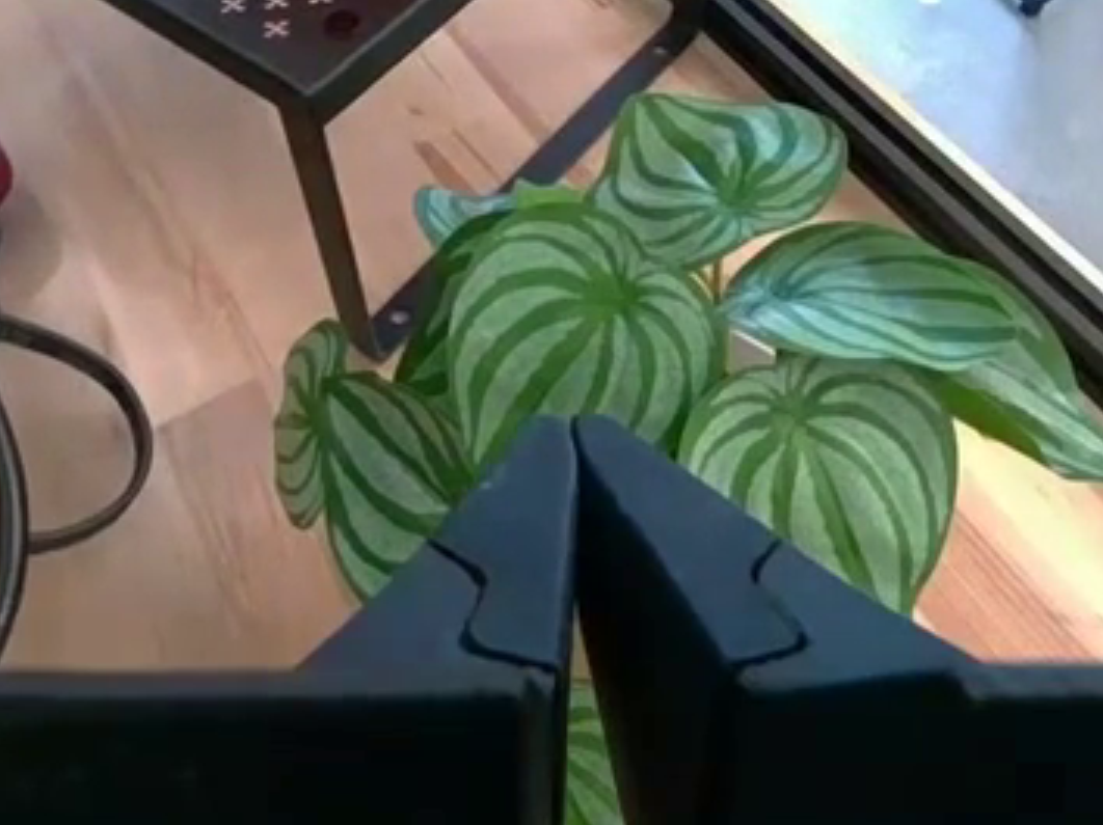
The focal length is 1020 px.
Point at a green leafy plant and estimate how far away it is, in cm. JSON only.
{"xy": [581, 319], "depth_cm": 20.5}
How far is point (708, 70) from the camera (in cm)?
43.4
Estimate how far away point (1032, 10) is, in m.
1.682
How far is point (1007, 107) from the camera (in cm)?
156.0
